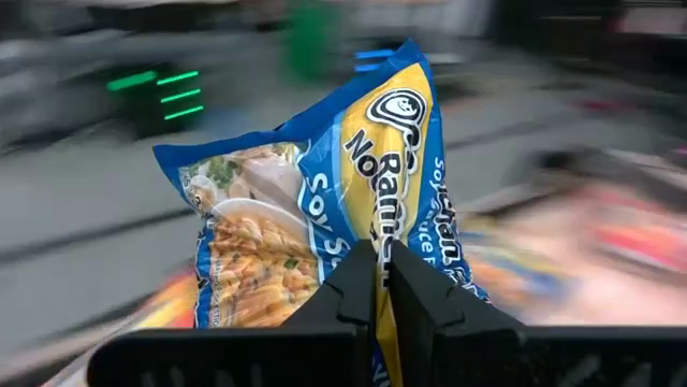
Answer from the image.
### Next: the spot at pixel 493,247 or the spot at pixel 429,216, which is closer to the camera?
spot at pixel 429,216

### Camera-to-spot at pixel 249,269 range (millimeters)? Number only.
129

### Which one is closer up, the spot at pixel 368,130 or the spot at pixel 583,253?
spot at pixel 368,130

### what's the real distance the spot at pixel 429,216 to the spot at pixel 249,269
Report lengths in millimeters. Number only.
69

